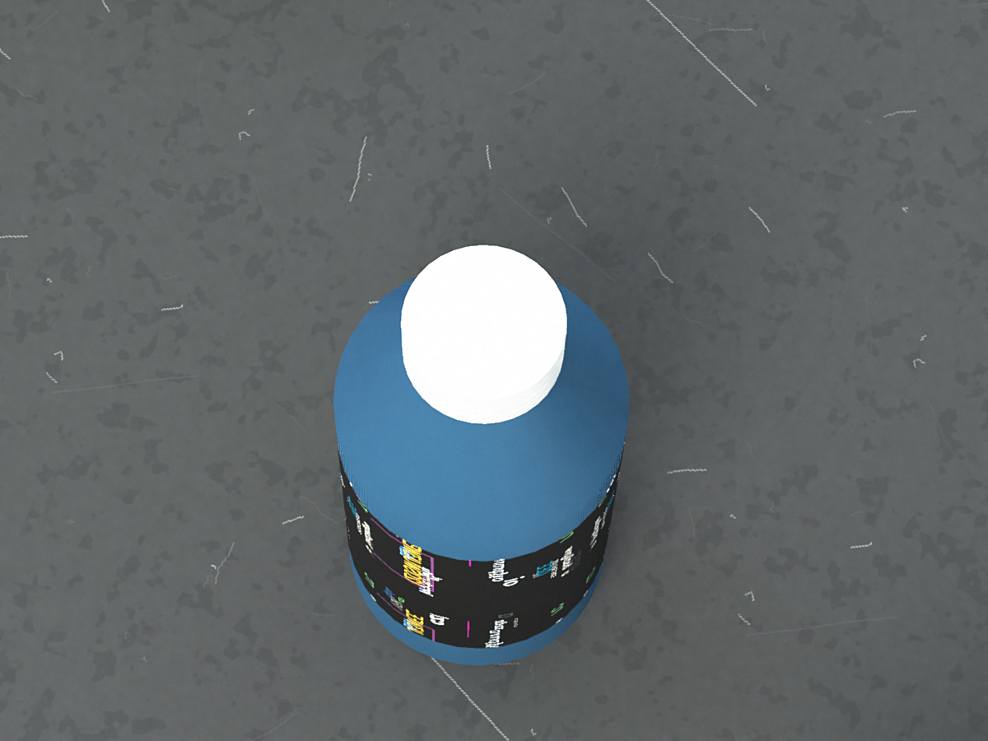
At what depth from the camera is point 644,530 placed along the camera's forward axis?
0.651 m

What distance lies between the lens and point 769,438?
0.660 m

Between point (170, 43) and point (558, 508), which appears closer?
point (558, 508)

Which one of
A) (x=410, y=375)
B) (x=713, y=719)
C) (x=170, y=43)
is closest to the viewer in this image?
(x=410, y=375)

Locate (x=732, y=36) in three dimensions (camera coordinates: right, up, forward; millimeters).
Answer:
(58, 81, 695)

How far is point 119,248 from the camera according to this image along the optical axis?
26.52 inches

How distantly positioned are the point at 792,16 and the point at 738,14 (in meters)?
0.013

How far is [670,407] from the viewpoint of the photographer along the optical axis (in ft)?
2.171

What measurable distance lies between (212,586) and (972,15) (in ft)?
0.756

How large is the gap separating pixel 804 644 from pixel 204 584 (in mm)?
135

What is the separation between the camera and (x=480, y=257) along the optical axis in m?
0.527

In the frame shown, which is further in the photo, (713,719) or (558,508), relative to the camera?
(713,719)

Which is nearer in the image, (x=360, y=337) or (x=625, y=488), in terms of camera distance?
(x=360, y=337)

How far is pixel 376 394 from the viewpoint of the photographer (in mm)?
546

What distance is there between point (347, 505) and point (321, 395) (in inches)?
2.79

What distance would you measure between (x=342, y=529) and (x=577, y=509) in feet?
0.355

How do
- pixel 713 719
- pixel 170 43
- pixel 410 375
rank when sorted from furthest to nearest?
pixel 170 43, pixel 713 719, pixel 410 375

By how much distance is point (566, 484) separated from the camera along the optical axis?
54.9 cm

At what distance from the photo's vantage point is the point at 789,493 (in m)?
0.655

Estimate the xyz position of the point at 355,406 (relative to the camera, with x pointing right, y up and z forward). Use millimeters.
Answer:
(-27, -7, 553)

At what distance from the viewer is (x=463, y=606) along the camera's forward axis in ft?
1.952

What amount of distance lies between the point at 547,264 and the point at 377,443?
0.446 ft

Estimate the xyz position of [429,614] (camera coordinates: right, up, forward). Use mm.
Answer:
(-14, -51, 607)
